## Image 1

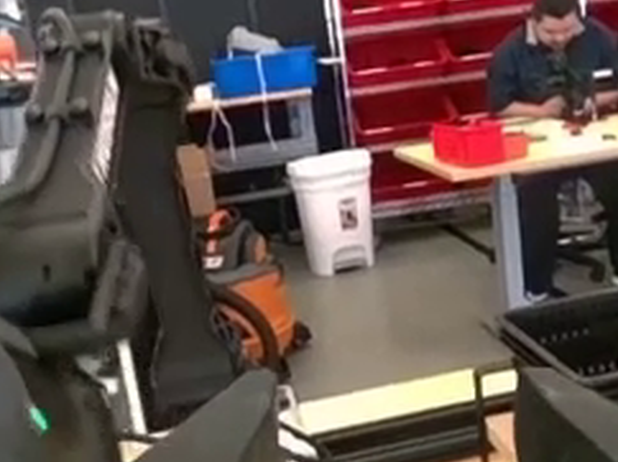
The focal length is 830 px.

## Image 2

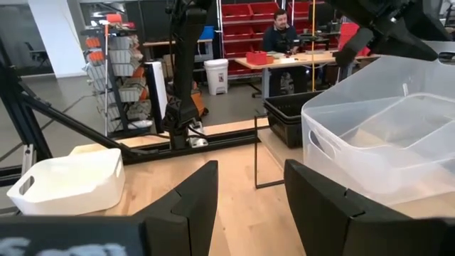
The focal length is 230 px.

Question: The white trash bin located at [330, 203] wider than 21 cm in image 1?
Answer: Yep.

